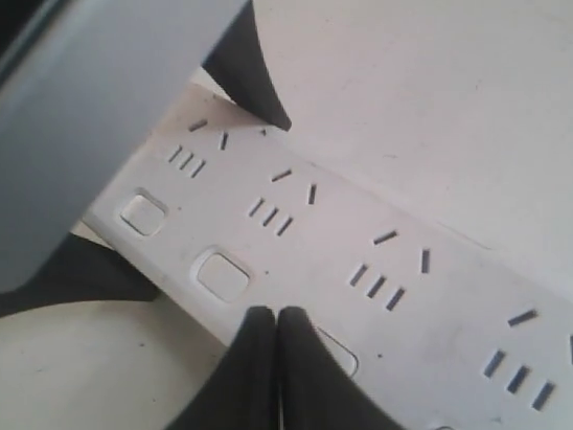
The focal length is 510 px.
Is the power strip positioned to the left or right of the gripper in this frame?
Right
How far into the scene is the power strip, counting from the camera?
5.9 inches
Along the gripper frame's vertical axis, how far is the power strip from where the gripper points?
Up by 0.4 inches
